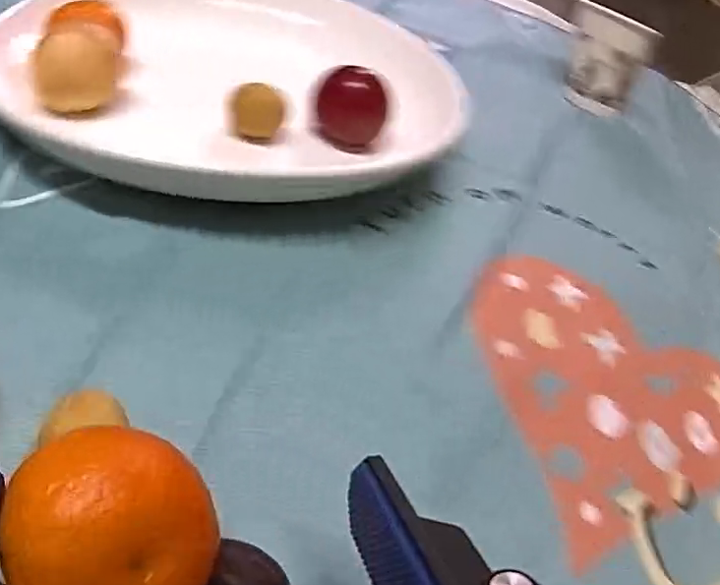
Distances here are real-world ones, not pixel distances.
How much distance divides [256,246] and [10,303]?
0.09 m

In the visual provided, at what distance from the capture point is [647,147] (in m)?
0.43

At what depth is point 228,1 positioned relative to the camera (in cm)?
37.0

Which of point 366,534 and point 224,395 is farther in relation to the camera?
point 224,395

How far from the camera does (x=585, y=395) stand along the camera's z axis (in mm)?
227

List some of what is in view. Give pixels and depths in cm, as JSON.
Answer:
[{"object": "big orange", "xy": [107, 531], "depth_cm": 9.5}]

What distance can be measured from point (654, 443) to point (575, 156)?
0.21m

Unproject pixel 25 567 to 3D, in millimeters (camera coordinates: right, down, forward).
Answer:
(-58, 51, 89)

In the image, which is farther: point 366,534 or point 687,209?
point 687,209

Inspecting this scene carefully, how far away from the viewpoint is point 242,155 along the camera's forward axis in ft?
0.86

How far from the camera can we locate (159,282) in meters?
0.20

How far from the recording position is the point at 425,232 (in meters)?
0.27

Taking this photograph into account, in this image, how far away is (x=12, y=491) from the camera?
9.5 cm

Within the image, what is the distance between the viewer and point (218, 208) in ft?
0.78

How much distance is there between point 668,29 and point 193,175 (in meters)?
1.09

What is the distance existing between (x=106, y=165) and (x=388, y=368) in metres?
0.12

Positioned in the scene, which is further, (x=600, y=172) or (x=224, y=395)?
(x=600, y=172)

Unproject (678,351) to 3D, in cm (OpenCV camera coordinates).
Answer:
(15.7, 2.6, 26.3)
